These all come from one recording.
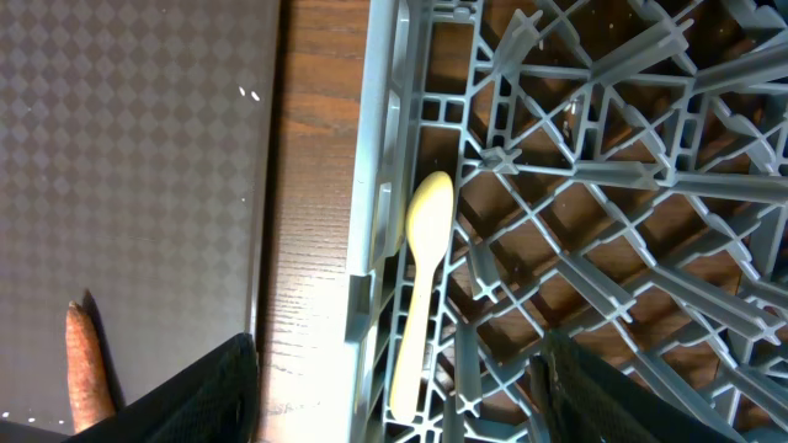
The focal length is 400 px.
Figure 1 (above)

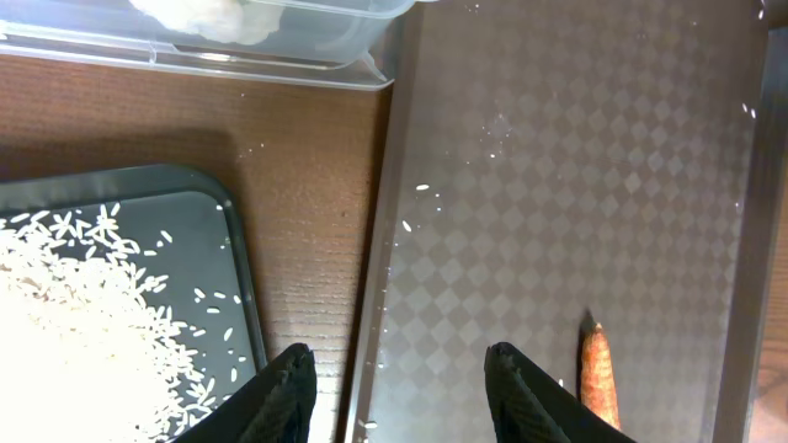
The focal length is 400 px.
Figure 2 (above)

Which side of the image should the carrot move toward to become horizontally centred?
left

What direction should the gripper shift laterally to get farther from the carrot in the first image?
right

